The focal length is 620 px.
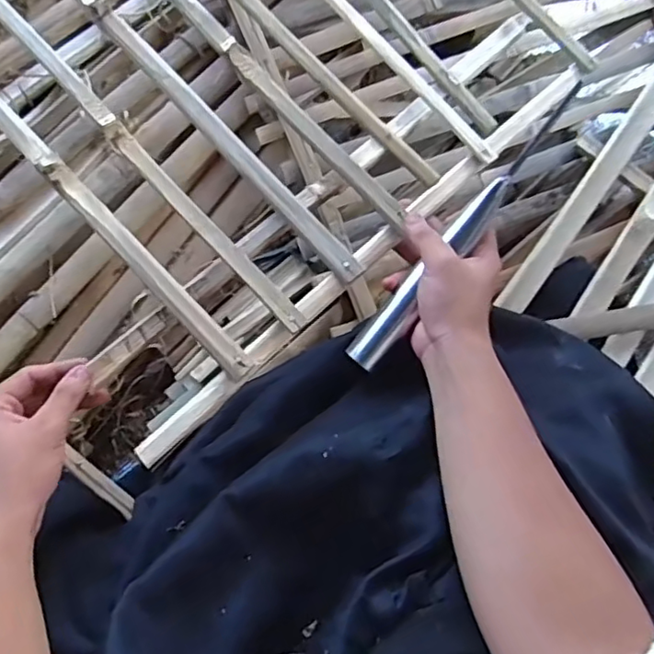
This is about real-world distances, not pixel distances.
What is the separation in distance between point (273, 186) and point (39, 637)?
13.90 inches

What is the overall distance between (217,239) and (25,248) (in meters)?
0.212

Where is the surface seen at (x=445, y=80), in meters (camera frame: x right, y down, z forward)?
(0.104, -0.222, 0.555)

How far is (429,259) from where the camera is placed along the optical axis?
46.7cm

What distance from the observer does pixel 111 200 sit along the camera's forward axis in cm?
57.7

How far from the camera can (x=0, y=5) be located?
51.7 centimetres

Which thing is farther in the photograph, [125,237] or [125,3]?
[125,3]

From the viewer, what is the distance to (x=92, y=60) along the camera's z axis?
0.577 meters

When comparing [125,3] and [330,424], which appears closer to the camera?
[330,424]

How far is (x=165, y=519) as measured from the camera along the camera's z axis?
480 millimetres

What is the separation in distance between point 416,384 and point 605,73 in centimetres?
48.3

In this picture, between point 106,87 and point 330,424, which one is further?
point 106,87

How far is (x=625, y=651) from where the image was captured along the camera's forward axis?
1.190 feet

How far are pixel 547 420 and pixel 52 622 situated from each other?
0.366 metres

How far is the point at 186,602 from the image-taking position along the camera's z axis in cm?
42.2

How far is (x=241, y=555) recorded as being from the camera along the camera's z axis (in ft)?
1.467

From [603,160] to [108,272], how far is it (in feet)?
1.655

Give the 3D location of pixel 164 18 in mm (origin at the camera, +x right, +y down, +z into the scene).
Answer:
(-163, -308, 595)

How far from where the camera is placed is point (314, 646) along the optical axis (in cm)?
45.9

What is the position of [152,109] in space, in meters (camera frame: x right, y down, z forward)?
(-0.173, -0.215, 0.591)

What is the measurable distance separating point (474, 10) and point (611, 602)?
0.582 m
